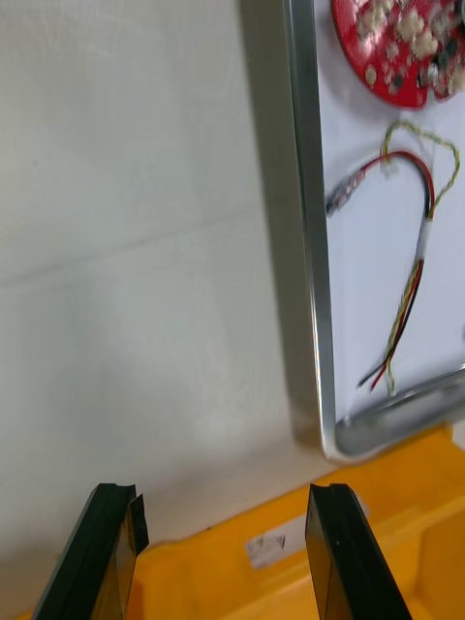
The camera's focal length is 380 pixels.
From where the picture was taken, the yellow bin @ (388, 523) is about 10.2 inches away.
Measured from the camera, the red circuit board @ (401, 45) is 6.9 inches away.
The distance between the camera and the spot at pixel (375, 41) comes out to 6.7 inches.
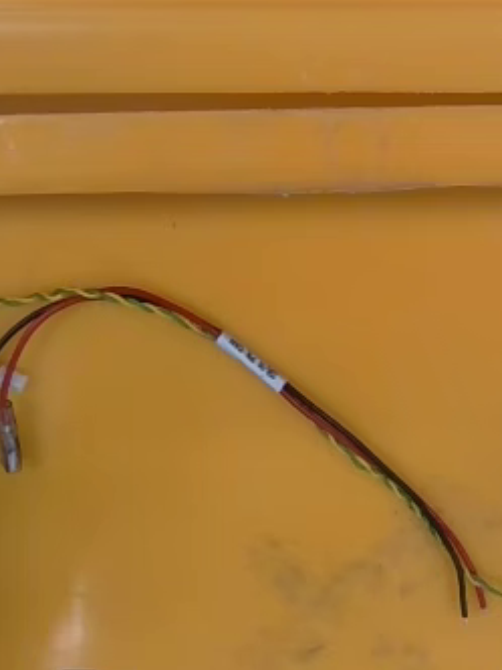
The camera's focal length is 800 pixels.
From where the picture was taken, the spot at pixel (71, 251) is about 9.0 inches away.
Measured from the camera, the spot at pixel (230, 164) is 6.0 inches away.
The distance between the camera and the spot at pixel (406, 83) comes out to 5.7 inches.
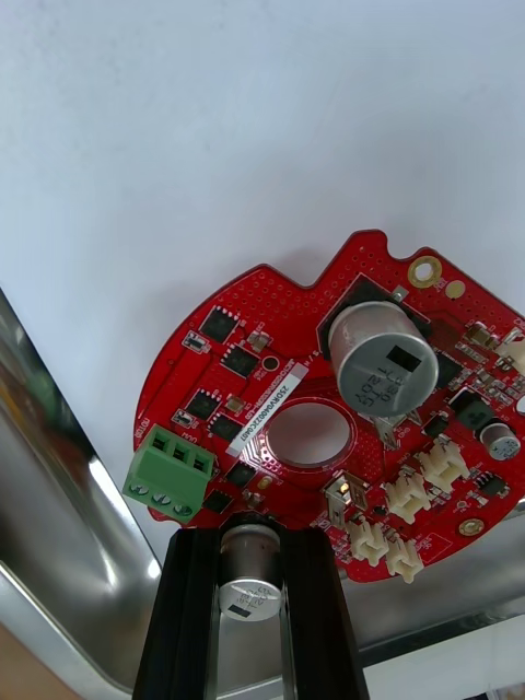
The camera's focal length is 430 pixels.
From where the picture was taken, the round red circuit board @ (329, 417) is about 4.2 inches away.
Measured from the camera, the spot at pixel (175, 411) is 4.1 inches away.
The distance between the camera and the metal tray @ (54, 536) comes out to 4.4 inches.
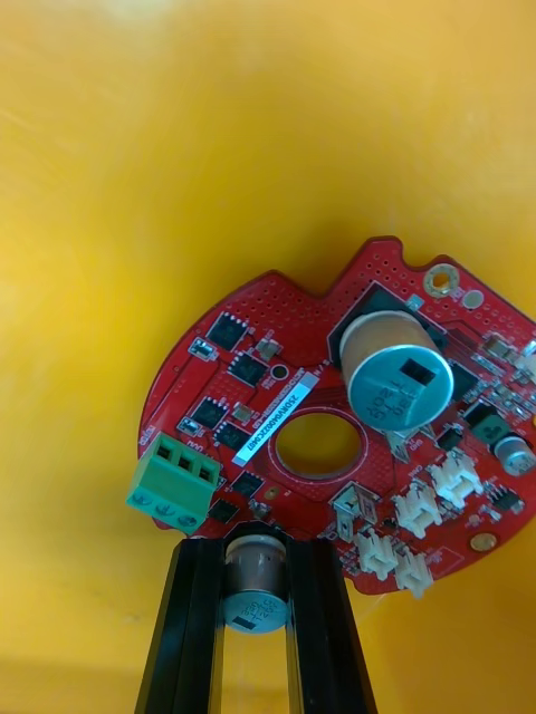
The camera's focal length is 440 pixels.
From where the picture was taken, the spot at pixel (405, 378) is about 2.6 inches away.
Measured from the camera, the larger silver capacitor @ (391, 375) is 2.6 inches away.
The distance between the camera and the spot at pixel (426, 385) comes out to 2.6 inches.
